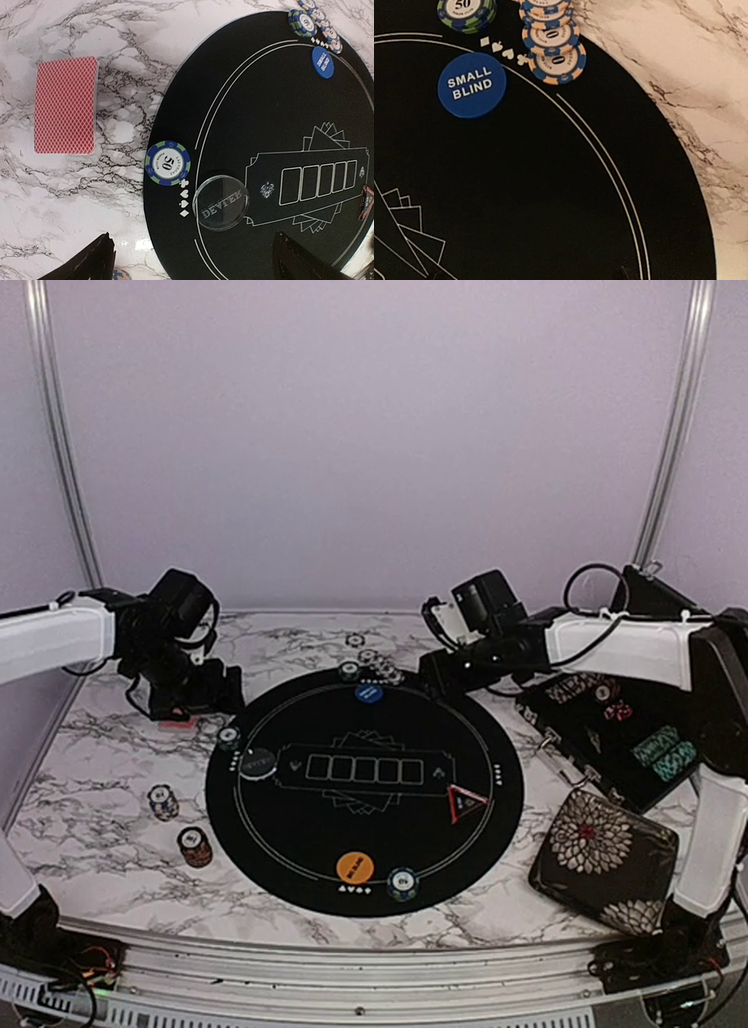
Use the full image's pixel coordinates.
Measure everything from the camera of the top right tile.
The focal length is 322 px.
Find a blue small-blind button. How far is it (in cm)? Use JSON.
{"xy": [472, 86], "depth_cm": 21.6}
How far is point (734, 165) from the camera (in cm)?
18.8
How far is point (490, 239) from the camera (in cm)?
19.1
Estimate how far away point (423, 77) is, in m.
0.23
